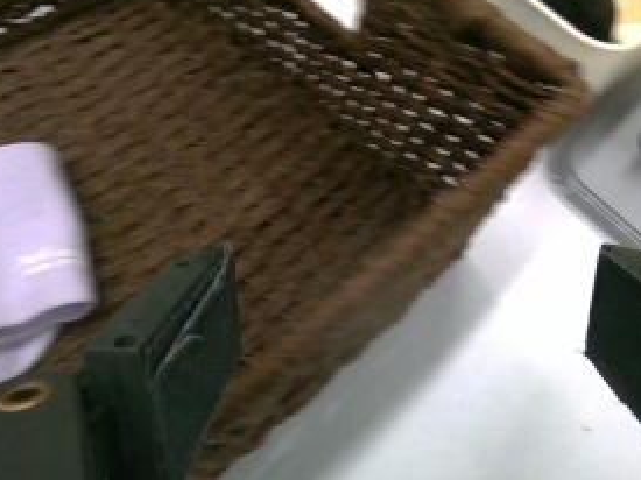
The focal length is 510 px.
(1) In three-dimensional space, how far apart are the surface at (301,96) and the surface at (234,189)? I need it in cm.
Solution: 6.8 centimetres
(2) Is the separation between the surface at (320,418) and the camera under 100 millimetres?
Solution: no
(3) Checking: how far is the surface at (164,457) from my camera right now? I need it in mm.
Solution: 70 millimetres
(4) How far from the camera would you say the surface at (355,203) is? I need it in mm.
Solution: 257 millimetres
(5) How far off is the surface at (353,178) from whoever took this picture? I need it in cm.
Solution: 26.4 centimetres
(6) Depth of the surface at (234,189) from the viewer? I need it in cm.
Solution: 25.7 centimetres
